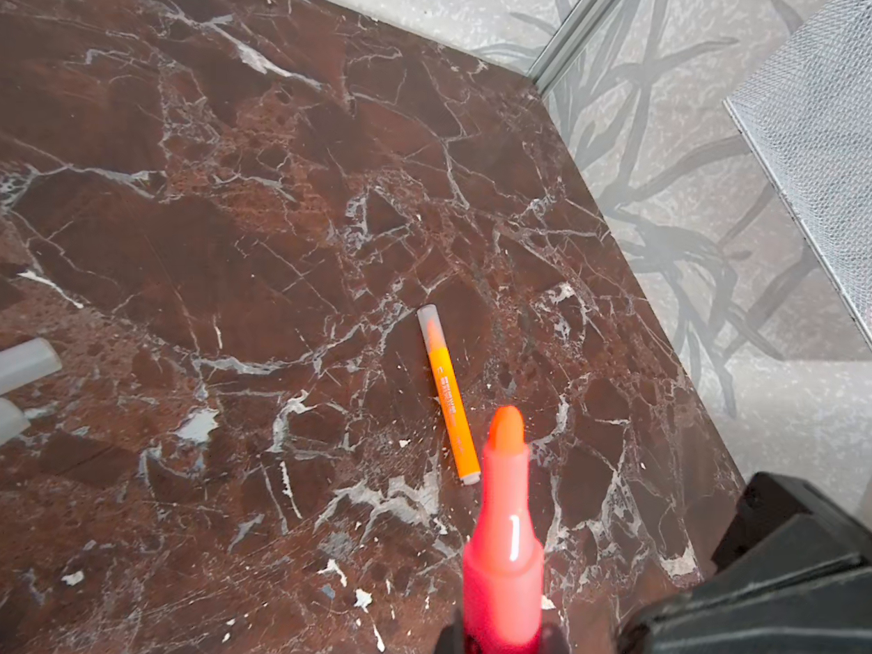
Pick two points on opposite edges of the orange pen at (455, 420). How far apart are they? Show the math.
Actual span ≈ 13.5 cm
Endpoints: (424, 305), (472, 483)
Apparent span = √((472 − 424)² + (483 − 305)²) = 184 px
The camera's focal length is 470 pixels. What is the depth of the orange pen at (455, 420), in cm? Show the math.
Depth = focal length × actual span ÷ apparent span = 470 × 13.5 ÷ 184 = 34.5 cm
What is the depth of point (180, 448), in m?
0.239
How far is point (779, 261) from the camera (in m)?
0.608
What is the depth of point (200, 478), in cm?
23.9
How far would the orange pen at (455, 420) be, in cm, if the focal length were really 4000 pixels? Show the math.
Depth = focal length × actual span ÷ apparent span = 4000 × 13.5 ÷ 184 = 293.5 cm
